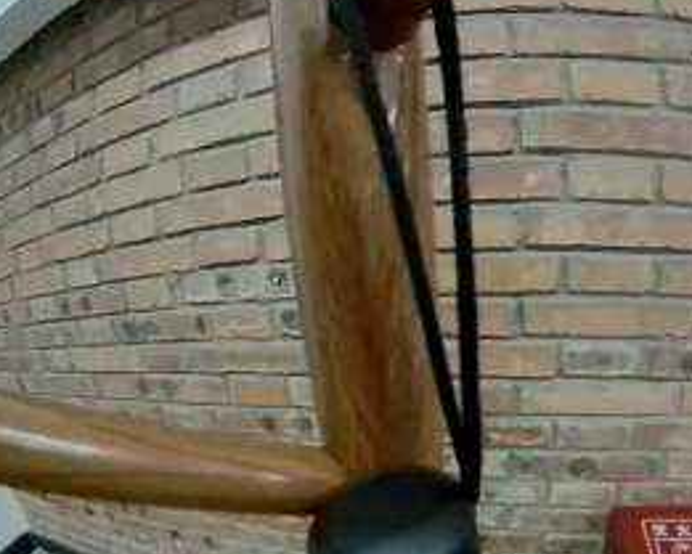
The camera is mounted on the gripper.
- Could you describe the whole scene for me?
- A shiny brown upright with visible wood grain stands in front of a wall with a brick pattern, and a rounded bar of similar colour reaches out to the left from its lower part. A thin black loop of cord hangs down along the upright towards a dark rounded object at the bottom. Part of a red item with white markings shows in the lower right corner.
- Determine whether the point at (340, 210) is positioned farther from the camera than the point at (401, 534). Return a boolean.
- true
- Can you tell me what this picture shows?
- It shows a close-up of a glossy brown wooden post with a bar joined to it and a black cord hanging alongside, in front of a brick-patterned wall.
